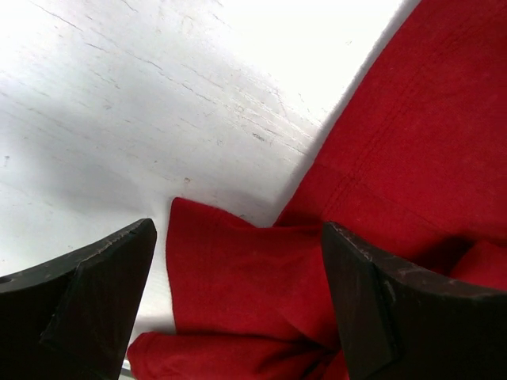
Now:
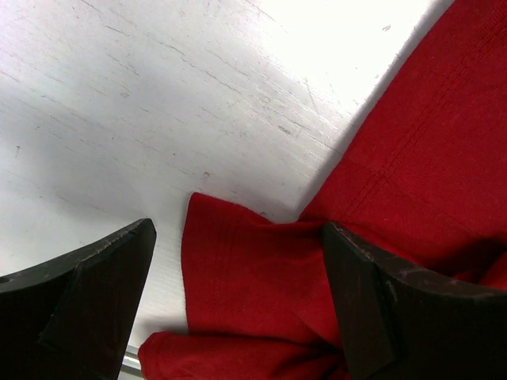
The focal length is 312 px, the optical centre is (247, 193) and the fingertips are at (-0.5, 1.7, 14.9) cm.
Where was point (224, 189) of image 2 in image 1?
[204, 193]
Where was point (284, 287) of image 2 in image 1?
[265, 286]
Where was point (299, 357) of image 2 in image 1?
[281, 353]
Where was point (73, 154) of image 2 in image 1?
[60, 163]
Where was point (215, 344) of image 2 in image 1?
[202, 343]
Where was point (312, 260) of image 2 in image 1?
[291, 259]
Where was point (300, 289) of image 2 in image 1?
[280, 287]
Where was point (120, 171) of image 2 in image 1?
[104, 178]
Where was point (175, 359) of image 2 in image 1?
[163, 358]
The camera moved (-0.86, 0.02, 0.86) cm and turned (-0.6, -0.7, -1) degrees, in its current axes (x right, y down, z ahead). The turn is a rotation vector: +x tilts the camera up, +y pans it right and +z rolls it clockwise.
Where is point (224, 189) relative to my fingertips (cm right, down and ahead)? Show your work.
Match in image 1: (204, 193)
Lens distortion: small
Corrected for the turn = (204, 193) rotated by (0.6, 0.7, 1) degrees = (208, 189)
Disparity in x = 208 - 224 = -16 px
Pixels from centre = 208 - 247 = -39 px
Depth = (focal length · move right - pixels from centre · move ahead) / disparity = (312 · (-0.86) - (-39) · 0.86) / (-16) = (-268.32 - (-33.54)) / (-16) = -234.78 / (-16) = 14.7 cm
Right of the camera = (x - centre x) · depth / focal length = (224 - 247) · 14.7 / 312 = -1.1 cm
Down from the camera = (y - centre y) · depth / focal length = (189 - 193) · 14.7 / 312 = -0.2 cm
From the fingertips = (right, down, depth) - fingertips = (-1.1, -0.2, 14.7) - (-0.5, 1.7, 14.9) = (-0.6, -1.9, -0.2) cm
Would the fingertips close on that exact spot? maybe
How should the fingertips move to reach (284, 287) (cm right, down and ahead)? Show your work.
Match in image 1: (265, 286)
Lens distortion: small
Corrected for the turn = (265, 286) rotated by (0.6, 0.7, 1) degrees = (267, 283)
Disparity in x = 267 - 284 = -17 px
Pixels from centre = 267 - 247 = 20 px
Depth = (focal length · move right - pixels from centre · move ahead) / disparity = (312 · (-0.86) - 20 · 0.86) / (-17) = (-268.32 - 17.2) / (-17) = -285.52 / (-17) = 16.8 cm
Right of the camera = (x - centre x) · depth / focal length = (284 - 247) · 16.8 / 312 = 2.0 cm
Down from the camera = (y - centre y) · depth / focal length = (287 - 193) · 16.8 / 312 = 5.1 cm
From the fingertips = (right, down, depth) - fingertips = (2.0, 5.1, 16.8) - (-0.5, 1.7, 14.9) = (2.5, 3.4, 1.9) cm
Would the fingertips close on that exact spot? no
